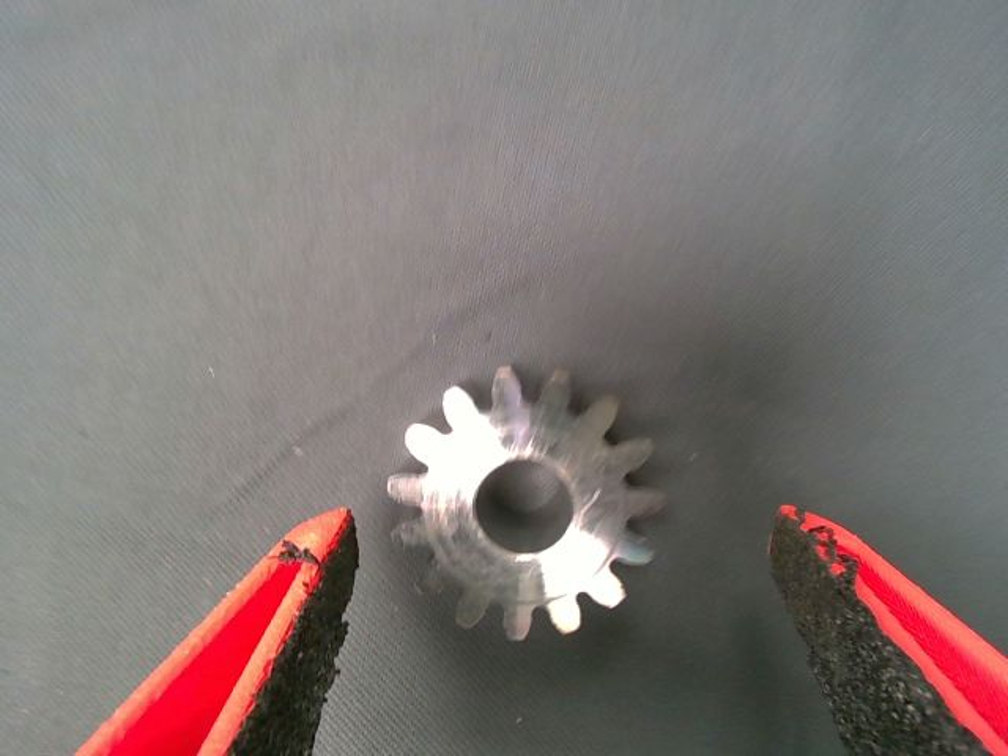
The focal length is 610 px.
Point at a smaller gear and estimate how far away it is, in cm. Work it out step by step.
Location: (520, 432)
Edges: (449, 391), (610, 607)
Span in pixels = √((610 − 449)² + (607 − 391)²) = 269 px
True span ≈ 3.9 cm
Distance from the camera = focal length × true span ÷ span in pixels = 610 × 3.9 ÷ 269 = 8.8 cm
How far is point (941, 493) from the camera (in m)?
0.107
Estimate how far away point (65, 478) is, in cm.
11.6
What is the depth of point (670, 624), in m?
0.110
